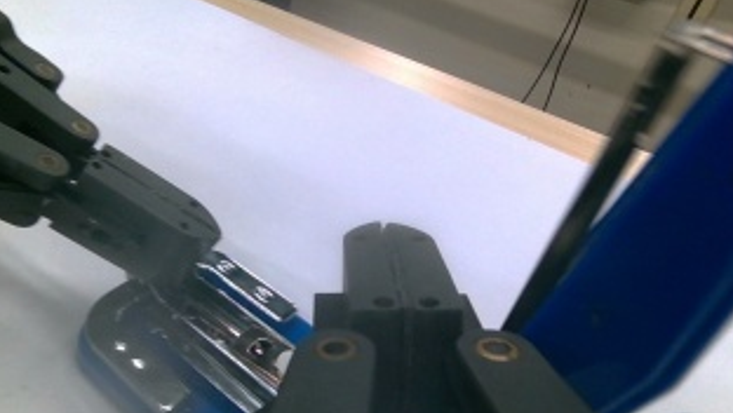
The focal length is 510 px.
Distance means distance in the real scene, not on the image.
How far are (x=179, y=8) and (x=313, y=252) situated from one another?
299 mm

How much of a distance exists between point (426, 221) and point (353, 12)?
1.331 metres

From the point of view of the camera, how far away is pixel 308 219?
0.743 feet

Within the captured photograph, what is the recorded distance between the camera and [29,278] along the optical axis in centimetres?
17.3

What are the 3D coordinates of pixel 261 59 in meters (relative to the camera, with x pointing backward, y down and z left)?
(-0.354, -0.101, 0.072)

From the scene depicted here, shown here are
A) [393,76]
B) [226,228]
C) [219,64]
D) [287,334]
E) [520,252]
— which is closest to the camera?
[287,334]

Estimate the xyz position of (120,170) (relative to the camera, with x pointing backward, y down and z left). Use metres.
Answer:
(-0.137, -0.010, 0.067)

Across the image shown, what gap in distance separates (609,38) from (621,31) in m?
0.027

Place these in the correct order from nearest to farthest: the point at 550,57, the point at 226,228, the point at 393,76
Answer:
the point at 226,228 < the point at 393,76 < the point at 550,57

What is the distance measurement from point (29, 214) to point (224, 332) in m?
0.061

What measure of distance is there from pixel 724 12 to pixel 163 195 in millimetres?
1374

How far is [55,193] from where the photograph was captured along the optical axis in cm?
12.5

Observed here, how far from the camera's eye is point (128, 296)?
0.504 ft

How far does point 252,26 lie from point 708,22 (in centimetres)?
117.2

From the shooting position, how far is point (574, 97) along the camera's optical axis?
4.431 feet

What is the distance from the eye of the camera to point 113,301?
0.152 meters

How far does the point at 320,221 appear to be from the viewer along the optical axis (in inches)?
8.89

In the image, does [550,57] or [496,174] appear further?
[550,57]

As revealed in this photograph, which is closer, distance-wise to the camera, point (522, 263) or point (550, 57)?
point (522, 263)

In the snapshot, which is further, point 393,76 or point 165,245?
point 393,76

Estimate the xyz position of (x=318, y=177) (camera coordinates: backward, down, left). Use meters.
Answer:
(-0.253, -0.014, 0.024)

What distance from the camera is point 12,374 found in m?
0.144

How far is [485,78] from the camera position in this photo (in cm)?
141.0
